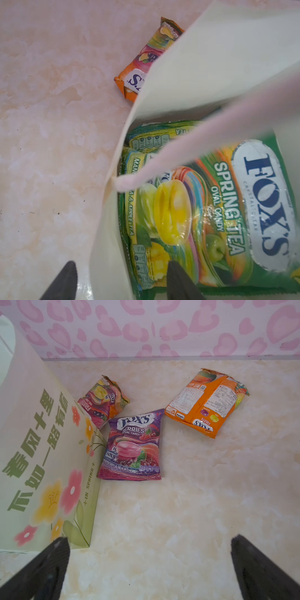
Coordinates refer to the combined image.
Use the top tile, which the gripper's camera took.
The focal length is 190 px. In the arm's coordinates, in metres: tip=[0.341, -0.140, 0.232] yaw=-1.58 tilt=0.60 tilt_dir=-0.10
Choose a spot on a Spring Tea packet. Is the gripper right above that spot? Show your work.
Spring Tea packet: at (235, 219)
Going straight down, the gripper lands at: (115, 214)
Gap right in the picture ≈ 0.094 m
Gap up in the picture ≈ 0.016 m (as if seen from straight overhead; perspective puts the point's pixel below the landing spot)
Picture right, in the arm's axes = (cos(yaw), sin(yaw)) = (cos(-1.58), sin(-1.58)) = (-0.009, -1.000)
Picture up, in the arm's axes = (-sin(yaw), cos(yaw)) = (1.000, -0.009)
Move = gap right × picture right + gap up × picture up = 0.094 × (-0.009, -1.000) + 0.016 × (1.000, -0.009) = (0.015, -0.094) m
Goal = tip + move = (0.341, -0.140) + (0.015, -0.094) = (0.356, -0.234) m
Distance to move = √(0.015² + (-0.094)²) = 0.095 m
Lined up (within 0.02 m)? 0.095 ≥ 0.02, so no
